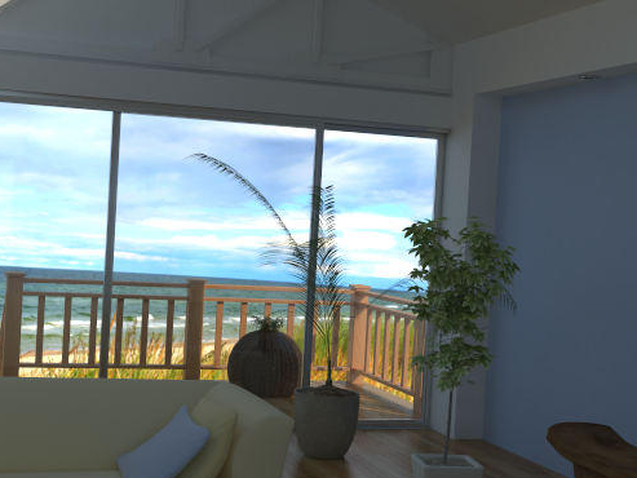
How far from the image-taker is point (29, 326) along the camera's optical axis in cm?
681

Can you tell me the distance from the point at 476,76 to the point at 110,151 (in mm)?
2326

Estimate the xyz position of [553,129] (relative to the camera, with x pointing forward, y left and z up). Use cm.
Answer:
(667, -137, 64)

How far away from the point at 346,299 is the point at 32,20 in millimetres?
2608

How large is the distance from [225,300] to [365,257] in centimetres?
98

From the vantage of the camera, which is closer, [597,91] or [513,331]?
[597,91]

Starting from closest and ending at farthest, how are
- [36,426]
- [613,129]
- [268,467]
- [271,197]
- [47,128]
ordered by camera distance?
1. [268,467]
2. [36,426]
3. [613,129]
4. [47,128]
5. [271,197]

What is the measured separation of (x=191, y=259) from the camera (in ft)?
23.3

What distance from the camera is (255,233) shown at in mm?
7223

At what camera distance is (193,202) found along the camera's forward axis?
7.09 m

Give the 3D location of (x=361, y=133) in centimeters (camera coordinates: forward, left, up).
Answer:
(748, -28, 69)

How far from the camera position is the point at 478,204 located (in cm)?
729

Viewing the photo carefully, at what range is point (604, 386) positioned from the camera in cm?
603

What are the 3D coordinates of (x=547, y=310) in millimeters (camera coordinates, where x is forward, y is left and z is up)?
(6640, -1330, -417)

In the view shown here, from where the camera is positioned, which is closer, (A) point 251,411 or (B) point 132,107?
(A) point 251,411

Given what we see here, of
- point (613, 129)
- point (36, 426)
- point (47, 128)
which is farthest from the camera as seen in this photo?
point (47, 128)

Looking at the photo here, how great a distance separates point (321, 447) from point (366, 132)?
7.10 ft

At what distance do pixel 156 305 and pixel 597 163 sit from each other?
2768 mm

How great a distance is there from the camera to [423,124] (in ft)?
24.5

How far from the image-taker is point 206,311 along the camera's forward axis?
714 cm

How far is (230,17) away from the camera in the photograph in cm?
716

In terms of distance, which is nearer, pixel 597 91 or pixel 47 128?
pixel 597 91

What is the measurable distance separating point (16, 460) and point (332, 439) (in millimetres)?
2396
